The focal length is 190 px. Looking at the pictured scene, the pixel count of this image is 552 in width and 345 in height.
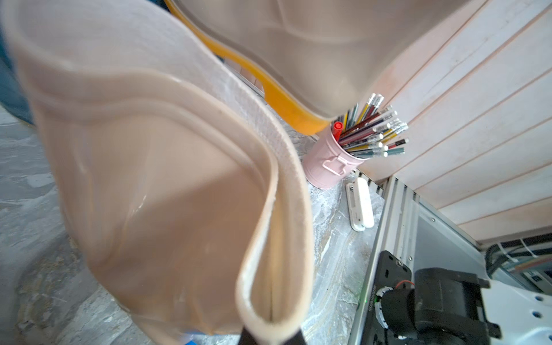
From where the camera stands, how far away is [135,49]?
6.4 centimetres

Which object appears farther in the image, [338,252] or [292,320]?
[338,252]

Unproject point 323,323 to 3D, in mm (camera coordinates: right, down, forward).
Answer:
(82, 214, 299)

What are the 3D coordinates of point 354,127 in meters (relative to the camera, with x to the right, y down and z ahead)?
(0.150, -0.082, 0.347)

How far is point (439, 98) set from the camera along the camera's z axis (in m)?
0.38

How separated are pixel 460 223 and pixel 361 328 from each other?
42.6cm

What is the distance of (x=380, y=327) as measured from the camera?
0.32 metres

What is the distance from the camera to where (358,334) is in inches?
12.09

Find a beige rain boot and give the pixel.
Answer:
(167, 185)

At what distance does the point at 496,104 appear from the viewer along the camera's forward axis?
1.141 ft

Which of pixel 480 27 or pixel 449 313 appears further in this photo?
pixel 480 27

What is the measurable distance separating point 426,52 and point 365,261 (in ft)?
1.25

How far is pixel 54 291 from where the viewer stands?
21.6 centimetres

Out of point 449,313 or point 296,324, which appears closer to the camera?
point 296,324

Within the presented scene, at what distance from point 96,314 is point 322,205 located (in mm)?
366

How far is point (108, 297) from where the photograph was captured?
229mm

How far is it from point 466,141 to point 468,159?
4.3cm

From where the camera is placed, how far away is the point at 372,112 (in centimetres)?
35.0
